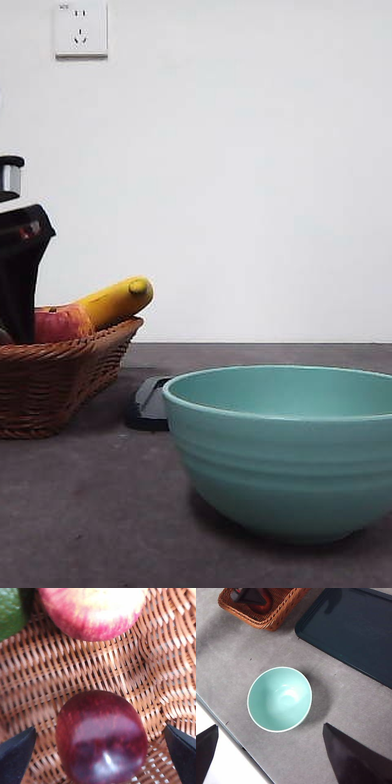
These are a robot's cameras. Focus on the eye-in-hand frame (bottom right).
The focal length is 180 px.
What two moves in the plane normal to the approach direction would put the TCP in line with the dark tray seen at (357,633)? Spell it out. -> right seventeen centimetres / up four centimetres
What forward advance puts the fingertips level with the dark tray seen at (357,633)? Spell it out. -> twenty-seven centimetres
